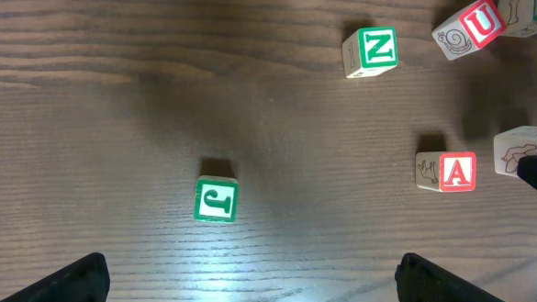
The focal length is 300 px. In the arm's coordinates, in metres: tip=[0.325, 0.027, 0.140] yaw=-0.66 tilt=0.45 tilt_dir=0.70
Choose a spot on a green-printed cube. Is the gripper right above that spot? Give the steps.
Green-printed cube: at (216, 197)
Where the gripper would land: (232, 209)
Offset right in the picture ≈ -0.012 m
Offset up in the picture ≈ 0.009 m
Picture right, in the arm's axes = (cos(yaw), sin(yaw)) = (cos(-0.66), sin(-0.66)) = (0.790, -0.613)
Picture up, in the arm's axes = (-sin(yaw), cos(yaw)) = (0.613, 0.790)
Move = offset right × picture right + offset up × picture up = -0.012 × (0.790, -0.613) + 0.009 × (0.613, 0.790) = (-0.004, 0.014) m
New position = tip + move = (0.325, 0.027) + (-0.004, 0.014) = (0.321, 0.041) m
Distance to move = √((-0.004)² + 0.014²) = 0.015 m
Lined up (within 0.02 m)? 0.015 < 0.02, so yes
